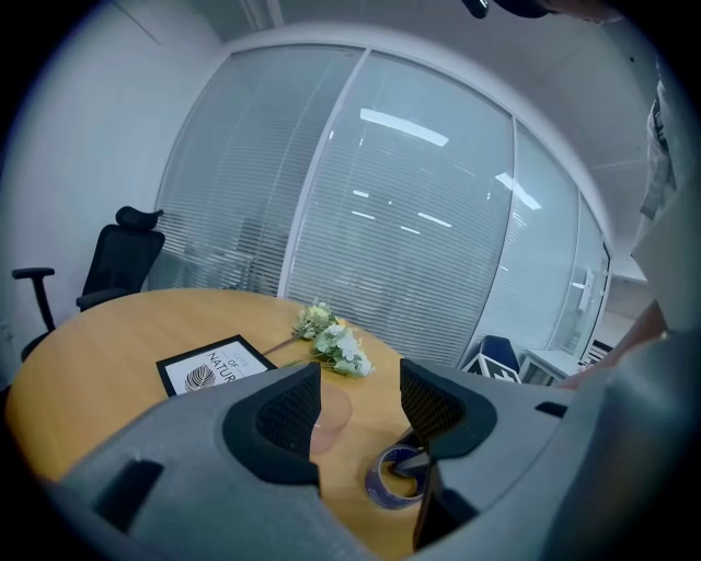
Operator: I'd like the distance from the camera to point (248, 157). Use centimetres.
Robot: 63.6 cm.
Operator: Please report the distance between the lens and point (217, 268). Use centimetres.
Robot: 72.8 cm.
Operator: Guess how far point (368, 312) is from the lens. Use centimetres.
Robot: 78.1 cm.
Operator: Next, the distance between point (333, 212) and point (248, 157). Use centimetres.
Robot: 54.8 cm.
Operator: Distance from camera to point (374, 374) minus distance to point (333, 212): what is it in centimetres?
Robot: -29.6 cm.
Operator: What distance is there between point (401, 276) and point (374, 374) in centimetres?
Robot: 47.1 cm.
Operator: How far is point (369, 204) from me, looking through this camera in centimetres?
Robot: 70.2 cm.
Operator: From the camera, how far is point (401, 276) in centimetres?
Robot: 75.7 cm.
